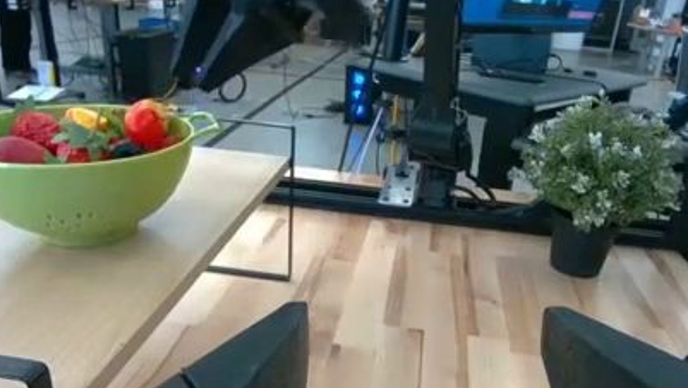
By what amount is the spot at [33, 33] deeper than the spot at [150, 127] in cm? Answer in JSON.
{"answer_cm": 331.9}
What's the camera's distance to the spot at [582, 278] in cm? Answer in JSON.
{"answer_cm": 66.0}
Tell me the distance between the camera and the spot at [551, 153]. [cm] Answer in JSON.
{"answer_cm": 63.2}
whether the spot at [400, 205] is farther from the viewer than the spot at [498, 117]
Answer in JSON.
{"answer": false}
